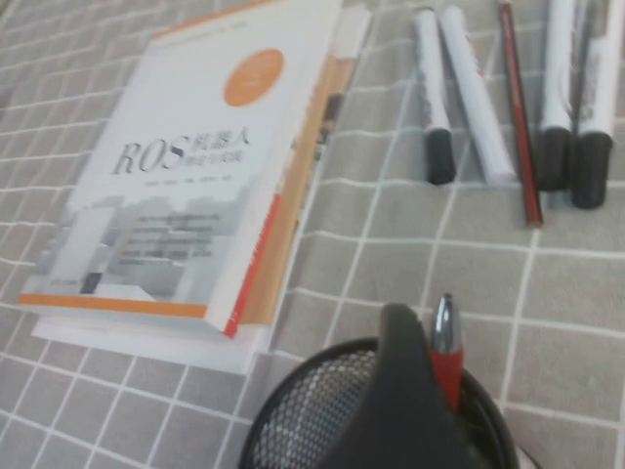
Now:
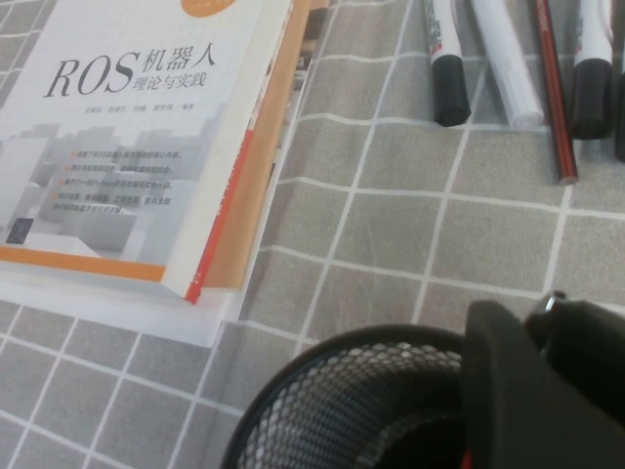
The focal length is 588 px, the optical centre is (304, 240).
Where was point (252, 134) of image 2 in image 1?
[279, 197]
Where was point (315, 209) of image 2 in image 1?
[332, 257]
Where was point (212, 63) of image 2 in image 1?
[246, 143]
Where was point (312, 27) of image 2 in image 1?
[330, 110]
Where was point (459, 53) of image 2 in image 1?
[447, 126]
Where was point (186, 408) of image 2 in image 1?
[225, 427]
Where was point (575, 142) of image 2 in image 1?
[542, 194]
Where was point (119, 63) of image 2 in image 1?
[172, 145]
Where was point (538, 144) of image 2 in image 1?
[512, 197]
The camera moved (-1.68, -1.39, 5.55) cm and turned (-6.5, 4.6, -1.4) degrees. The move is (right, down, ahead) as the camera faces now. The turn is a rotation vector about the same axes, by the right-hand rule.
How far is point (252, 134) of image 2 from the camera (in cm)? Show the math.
Match in image 1: (279, 197)
Lens distortion: small
Without the rotation = (279, 197) rotated by (6.5, -4.6, 1.4) degrees = (233, 127)
Disparity in x = 233 - 252 = -19 px
Pixels from centre = 233 - 304 = -71 px
Depth = (focal length · move right - pixels from centre · move ahead) / disparity = (588 · (-1.68) - (-71) · 5.55) / (-19) = (-987.84 - (-394.05)) / (-19) = -593.79 / (-19) = 31.3 cm
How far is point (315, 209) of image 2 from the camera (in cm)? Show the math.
Match in image 1: (332, 257)
Lens distortion: small
Without the rotation = (332, 257) rotated by (6.5, -4.6, 1.4) degrees = (285, 190)
Disparity in x = 285 - 315 = -30 px
Pixels from centre = 285 - 304 = -19 px
Depth = (focal length · move right - pixels from centre · move ahead) / disparity = (588 · (-1.68) - (-19) · 5.55) / (-30) = (-987.84 - (-105.45)) / (-30) = -882.39 / (-30) = 29.4 cm
